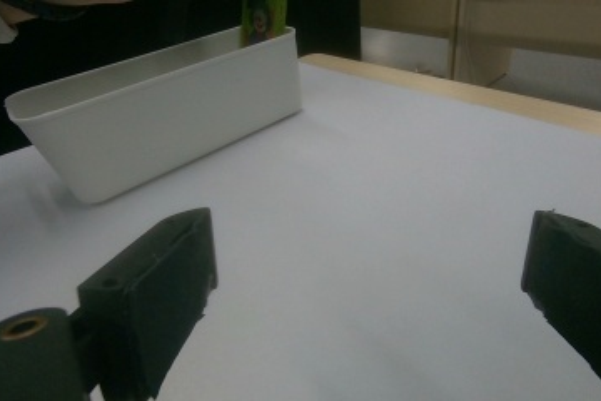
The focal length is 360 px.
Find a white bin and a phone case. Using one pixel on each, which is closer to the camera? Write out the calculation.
White bin: pixel (157, 92), depth ≈ 32.7 cm
Phone case: pixel (261, 20), depth ≈ 40.8 cm
Depths: 32.7 < 40.8
Answer: white bin
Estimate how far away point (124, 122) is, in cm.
32.1
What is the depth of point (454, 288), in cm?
22.8
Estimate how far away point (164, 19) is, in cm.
38.6
